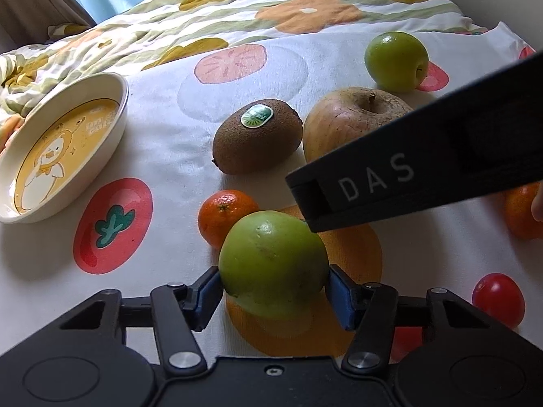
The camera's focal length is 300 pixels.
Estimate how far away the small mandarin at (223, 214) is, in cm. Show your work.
True span ~ 3.5 cm
Opposite edges: (202, 236), (245, 193)
Span in pixels = sqrt((245 - 202)**2 + (236 - 193)**2) = 61 px
Depth = focal length * true span / span in pixels = 300 * 3.5 / 61 = 17.2 cm
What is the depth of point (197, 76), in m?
0.29
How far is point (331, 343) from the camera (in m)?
0.15
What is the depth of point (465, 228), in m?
0.17
